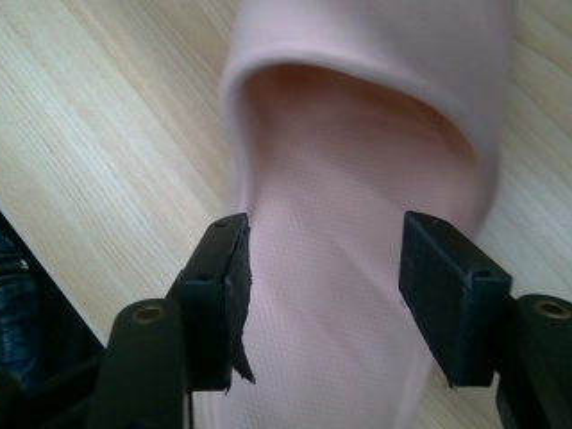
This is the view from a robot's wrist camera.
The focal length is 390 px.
The distance between the camera and the spot at column 16, row 315 comes out to 8.9 inches.
The distance between the lens and the slipper @ column 354, row 161 is 6.6 inches.
The distance from the camera to the spot at column 140, row 68 is 7.0 inches.
Checking the spot at column 67, row 235 against the spot at column 33, row 283, the farther from the camera turns out to be the spot at column 33, row 283.
